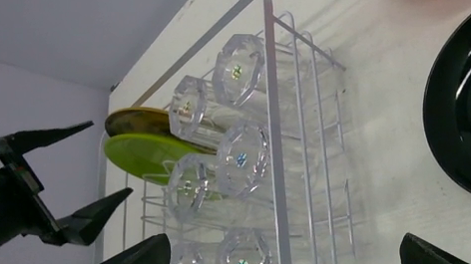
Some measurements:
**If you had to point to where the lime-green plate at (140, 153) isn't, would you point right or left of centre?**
Right.

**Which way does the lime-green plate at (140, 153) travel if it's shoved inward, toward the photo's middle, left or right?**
Right.

